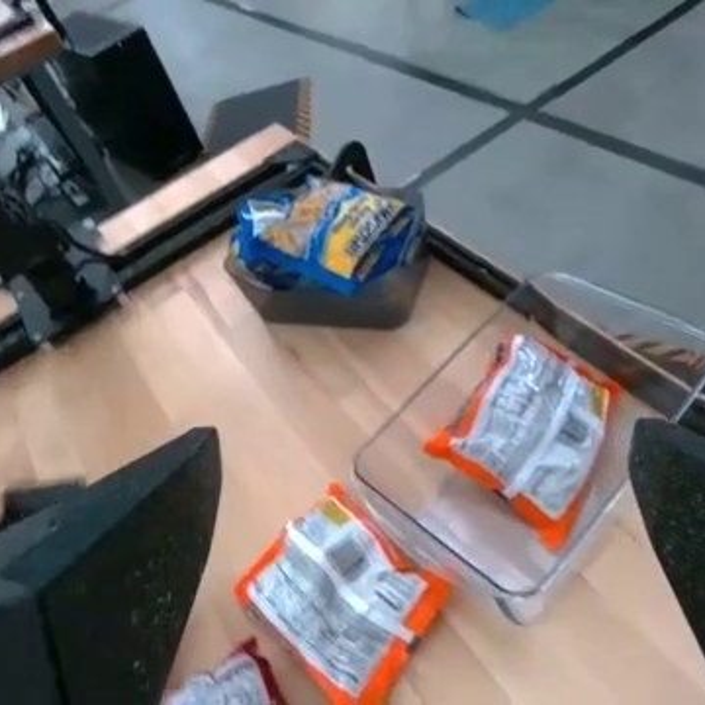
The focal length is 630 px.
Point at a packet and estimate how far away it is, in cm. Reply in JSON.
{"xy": [331, 586], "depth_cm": 46.7}
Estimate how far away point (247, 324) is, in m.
0.728
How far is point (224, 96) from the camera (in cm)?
332.7
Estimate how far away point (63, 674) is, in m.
0.063
